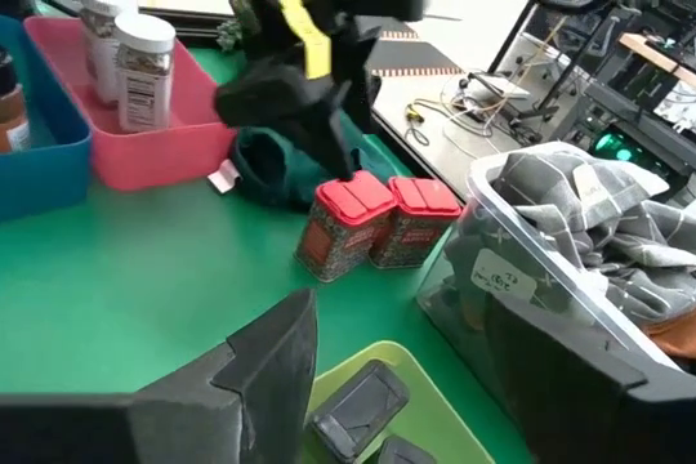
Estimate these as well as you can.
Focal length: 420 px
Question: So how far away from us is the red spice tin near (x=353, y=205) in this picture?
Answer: 33.8 cm or so.

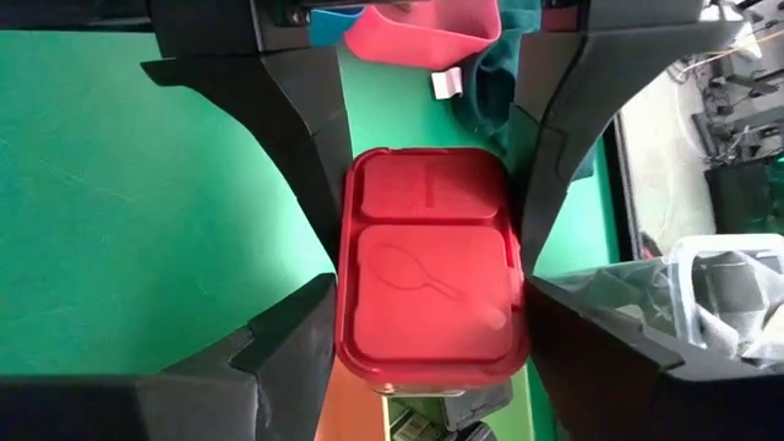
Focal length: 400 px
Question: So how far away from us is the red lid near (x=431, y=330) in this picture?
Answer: 9.4 cm or so.

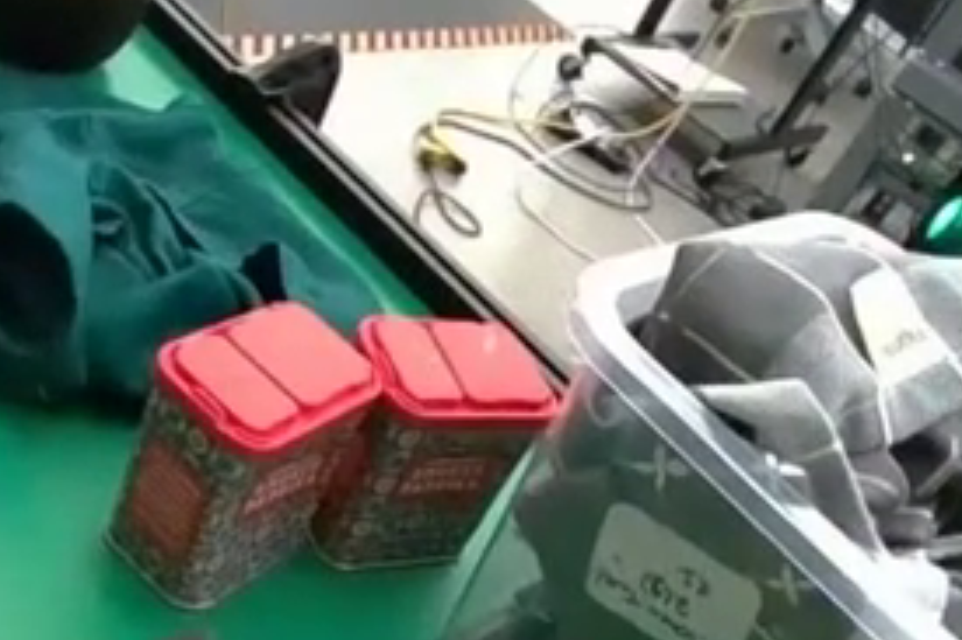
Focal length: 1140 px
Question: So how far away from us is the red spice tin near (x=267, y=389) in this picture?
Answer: 33.8 cm or so.

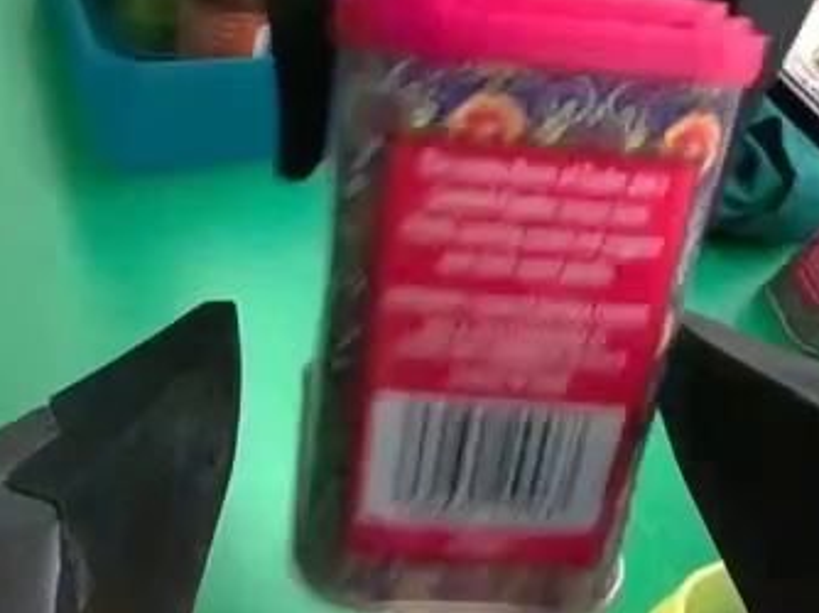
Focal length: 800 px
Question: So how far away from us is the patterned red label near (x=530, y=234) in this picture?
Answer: 8.5 cm or so.

